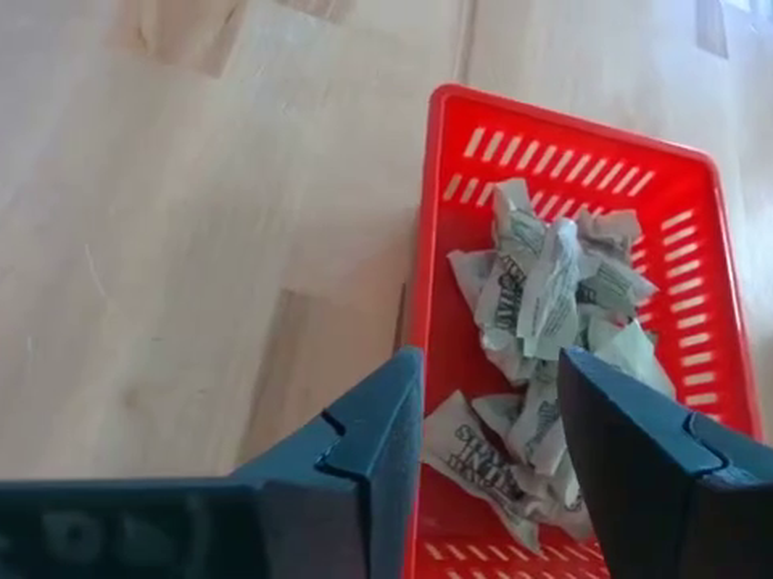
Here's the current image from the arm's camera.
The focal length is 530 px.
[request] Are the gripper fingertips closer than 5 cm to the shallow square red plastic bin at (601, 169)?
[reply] nope
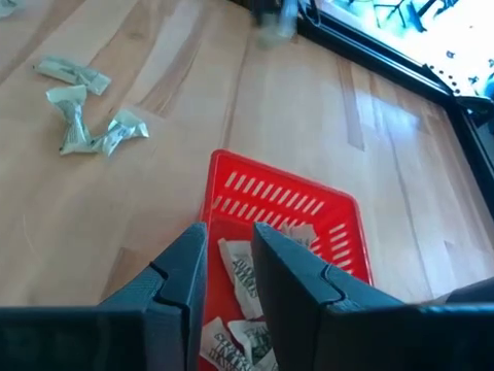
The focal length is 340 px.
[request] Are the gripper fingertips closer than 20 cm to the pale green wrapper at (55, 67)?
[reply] nope
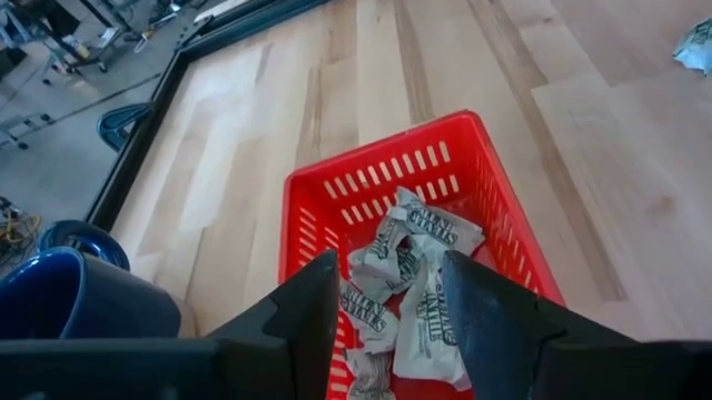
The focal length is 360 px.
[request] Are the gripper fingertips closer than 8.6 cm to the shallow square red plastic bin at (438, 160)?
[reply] nope
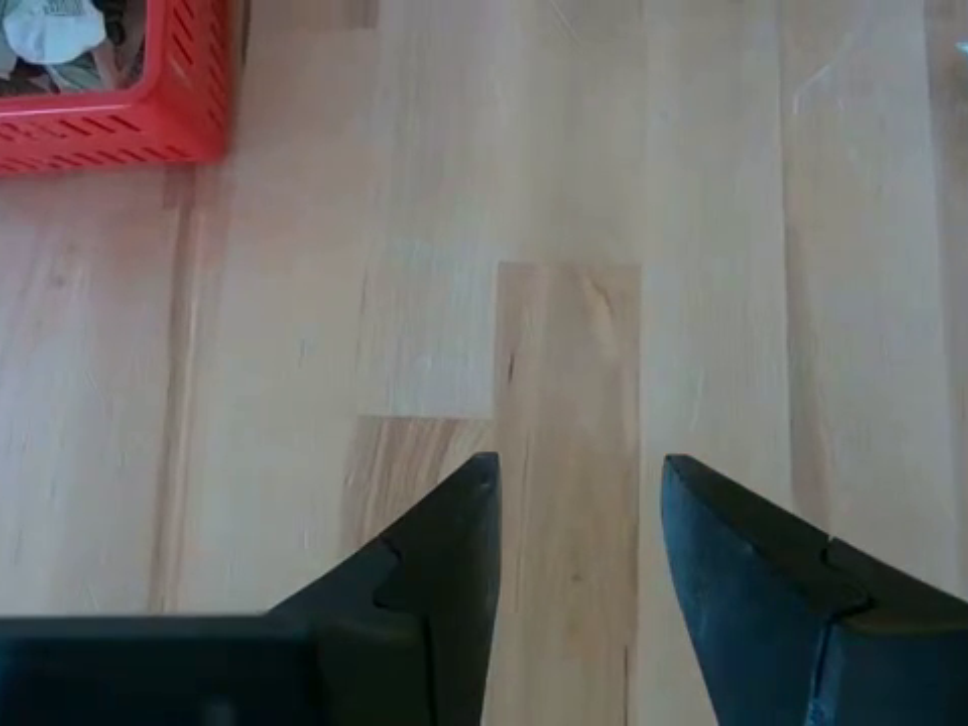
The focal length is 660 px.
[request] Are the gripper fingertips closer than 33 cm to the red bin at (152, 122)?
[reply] yep
